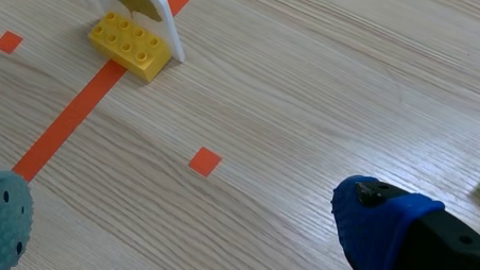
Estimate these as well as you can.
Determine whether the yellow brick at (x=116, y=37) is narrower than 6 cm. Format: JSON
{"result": true}

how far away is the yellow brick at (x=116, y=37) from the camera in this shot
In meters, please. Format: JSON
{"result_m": 0.349}

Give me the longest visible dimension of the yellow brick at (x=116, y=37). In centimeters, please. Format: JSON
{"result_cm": 6.7}

